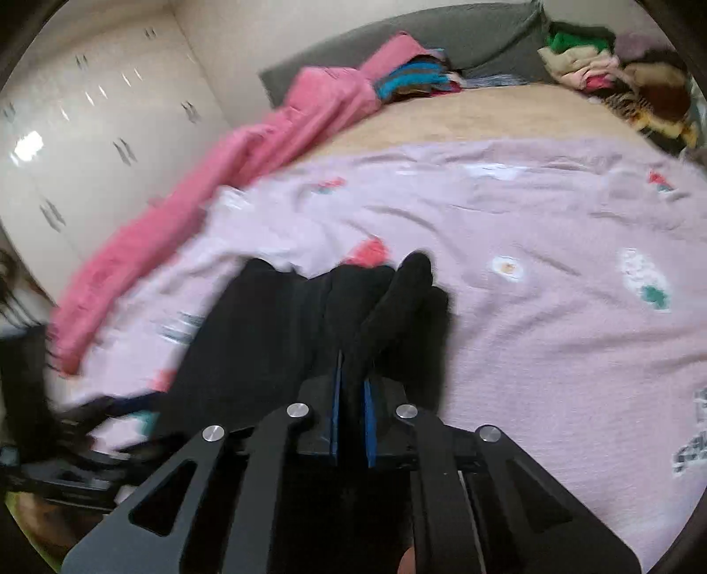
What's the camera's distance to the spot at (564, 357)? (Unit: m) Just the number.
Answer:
0.134
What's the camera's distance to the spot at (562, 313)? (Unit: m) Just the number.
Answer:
0.154
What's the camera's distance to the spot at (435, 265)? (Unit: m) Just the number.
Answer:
0.238
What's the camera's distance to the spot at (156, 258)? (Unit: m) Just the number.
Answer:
0.572
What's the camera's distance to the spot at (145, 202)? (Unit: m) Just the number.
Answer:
1.693
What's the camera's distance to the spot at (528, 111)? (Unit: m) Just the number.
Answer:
0.561
